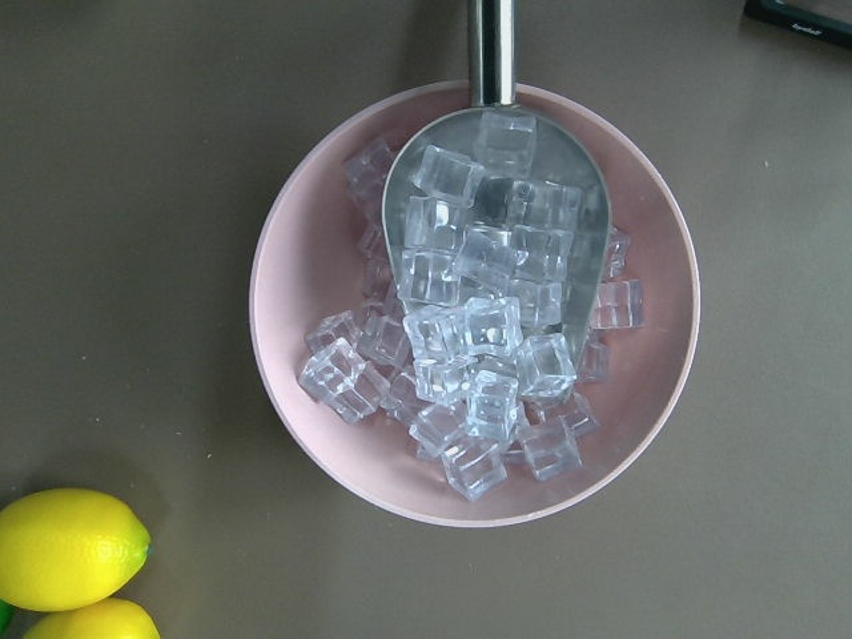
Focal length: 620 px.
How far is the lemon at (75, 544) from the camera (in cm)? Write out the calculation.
True size ≈ 6.5 cm
Opposite edges: (75, 489), (75, 607)
Apparent size = 607 - 489 = 118 px
Depth = focal length · true size / apparent size = 620 · 6.5 / 118 = 34.2 cm
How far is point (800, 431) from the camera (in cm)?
37.4
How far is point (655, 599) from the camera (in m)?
0.39
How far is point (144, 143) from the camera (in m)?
0.37
